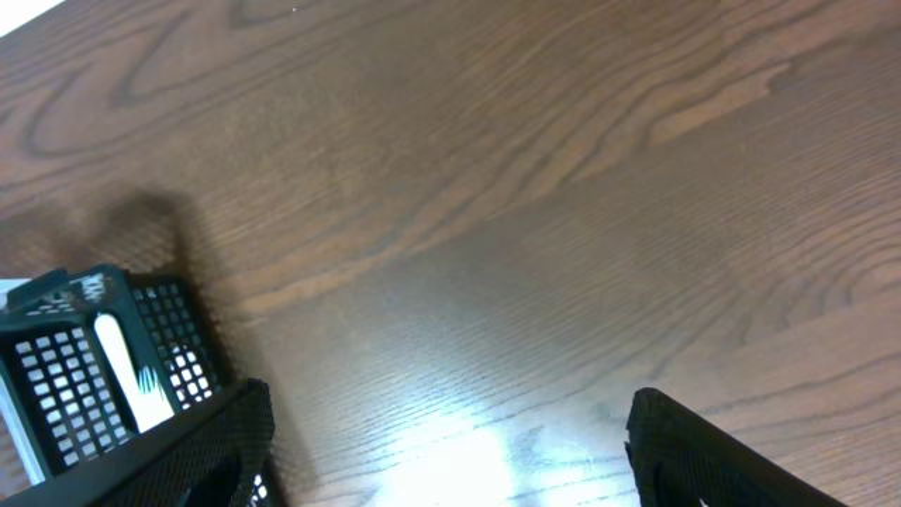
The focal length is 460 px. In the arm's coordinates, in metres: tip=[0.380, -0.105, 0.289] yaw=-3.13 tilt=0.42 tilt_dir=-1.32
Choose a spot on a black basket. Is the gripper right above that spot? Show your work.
Black basket: pixel (66, 399)
Where the gripper would land: (485, 285)
Gap right in the picture ≈ -0.355 m
Gap up in the picture ≈ -0.100 m
Picture right, in the arm's axes = (cos(yaw), sin(yaw)) = (cos(-3.13), sin(-3.13)) = (-1.000, -0.012)
Picture up, in the arm's axes = (-sin(yaw), cos(yaw)) = (0.012, -1.000)
Move = gap right · picture right + gap up · picture up = -0.355 · (-1.000, -0.012) + (-0.100) · (0.012, -1.000) = (0.354, 0.104) m
New position = tip + move = (0.380, -0.105) + (0.354, 0.104) = (0.734, -0.001) m
Length of the move = √(0.354² + 0.104²) = 0.369 m
Lined up (within 0.02 m)? 0.369 ≥ 0.02, so no
